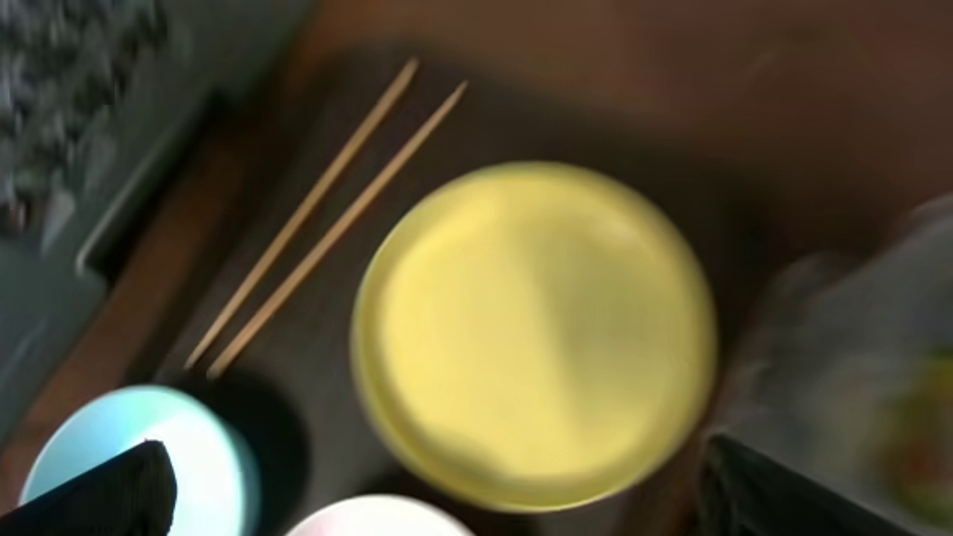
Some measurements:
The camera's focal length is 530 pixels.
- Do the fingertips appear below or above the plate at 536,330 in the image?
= below
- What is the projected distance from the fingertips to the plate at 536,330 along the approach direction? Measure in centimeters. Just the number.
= 19.8
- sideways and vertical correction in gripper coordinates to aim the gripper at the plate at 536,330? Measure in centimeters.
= right by 6.3, then down by 7.5
